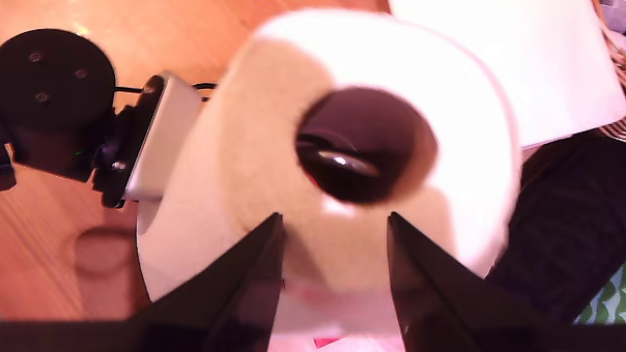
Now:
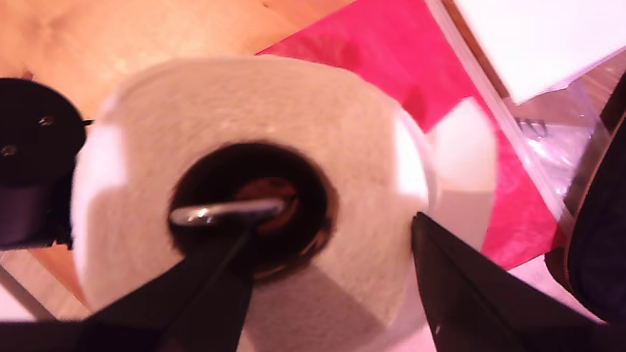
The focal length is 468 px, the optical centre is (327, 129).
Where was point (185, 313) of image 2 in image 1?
on the gripper
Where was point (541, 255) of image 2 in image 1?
hidden
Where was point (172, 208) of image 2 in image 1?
moved
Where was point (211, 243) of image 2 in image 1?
on the gripper
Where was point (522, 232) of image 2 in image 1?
hidden
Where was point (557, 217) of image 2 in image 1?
hidden
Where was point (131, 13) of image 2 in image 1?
out of view
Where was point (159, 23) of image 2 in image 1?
[134, 6]
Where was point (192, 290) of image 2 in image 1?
on the gripper
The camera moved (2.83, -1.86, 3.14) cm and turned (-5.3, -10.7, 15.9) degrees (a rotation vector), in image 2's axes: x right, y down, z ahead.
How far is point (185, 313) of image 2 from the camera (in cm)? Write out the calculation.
Same point in image 1: it moves with the camera, so can't triangulate
Estimated depth ~ 8.2 cm
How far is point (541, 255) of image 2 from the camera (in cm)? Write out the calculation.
Same point in image 1: hidden, so can't triangulate
Estimated depth ~ 36.6 cm
